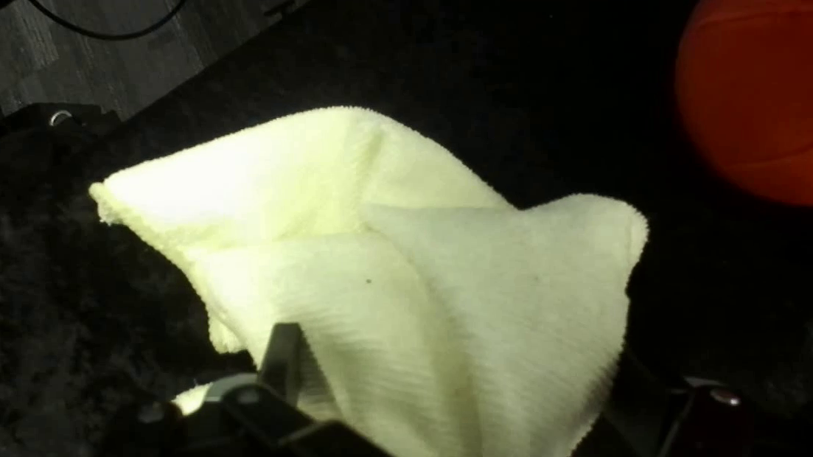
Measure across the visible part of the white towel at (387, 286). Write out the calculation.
True size: about 17.3 cm
Edge pixels: (101, 183), (614, 369)
Size in pixels = sqrt((614 - 101)^2 + (369 - 183)^2) = 546 px
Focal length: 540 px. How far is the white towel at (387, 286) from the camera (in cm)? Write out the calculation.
Distance from the camera = focal length * true size / size in pixels = 540 * 17.3 / 546 = 17.1 cm
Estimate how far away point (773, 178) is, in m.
0.159
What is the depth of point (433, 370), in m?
0.148
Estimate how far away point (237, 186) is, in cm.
18.1
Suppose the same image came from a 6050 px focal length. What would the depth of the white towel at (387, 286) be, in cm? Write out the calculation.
Distance from the camera = focal length * true size / size in pixels = 6050 * 17.3 / 546 = 191.7 cm
